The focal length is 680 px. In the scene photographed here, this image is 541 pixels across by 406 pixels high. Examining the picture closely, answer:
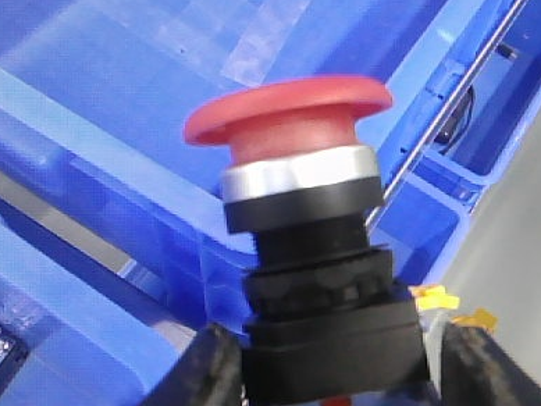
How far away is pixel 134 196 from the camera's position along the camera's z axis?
0.28m

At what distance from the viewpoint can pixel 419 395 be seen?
4.60 inches

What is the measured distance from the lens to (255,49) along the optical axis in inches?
20.43

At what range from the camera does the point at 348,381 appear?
0.12 metres

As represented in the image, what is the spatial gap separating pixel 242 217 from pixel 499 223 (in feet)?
4.28

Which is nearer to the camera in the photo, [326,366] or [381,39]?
[326,366]

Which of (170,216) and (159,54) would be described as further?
(159,54)

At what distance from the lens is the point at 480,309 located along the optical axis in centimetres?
125.0

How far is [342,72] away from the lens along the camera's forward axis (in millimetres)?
514

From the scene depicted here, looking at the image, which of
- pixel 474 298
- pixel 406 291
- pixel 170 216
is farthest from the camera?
pixel 474 298

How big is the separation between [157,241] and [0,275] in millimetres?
75

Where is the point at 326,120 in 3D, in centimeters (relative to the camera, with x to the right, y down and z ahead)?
(1.0, -1.5, 12.0)

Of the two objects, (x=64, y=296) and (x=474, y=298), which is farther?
(x=474, y=298)

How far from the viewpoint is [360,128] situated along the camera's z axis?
0.970 ft

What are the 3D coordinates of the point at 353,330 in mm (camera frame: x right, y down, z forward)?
(14, 22, 116)

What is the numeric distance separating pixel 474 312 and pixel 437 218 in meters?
0.40

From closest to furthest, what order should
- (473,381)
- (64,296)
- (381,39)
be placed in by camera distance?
(473,381) < (64,296) < (381,39)

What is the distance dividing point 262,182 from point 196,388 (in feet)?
0.12

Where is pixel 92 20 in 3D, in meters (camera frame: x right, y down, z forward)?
(-0.127, -0.132, 0.514)

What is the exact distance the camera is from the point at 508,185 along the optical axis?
138.1 centimetres

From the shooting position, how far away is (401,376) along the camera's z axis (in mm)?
116

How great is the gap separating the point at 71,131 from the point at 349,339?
0.650ft
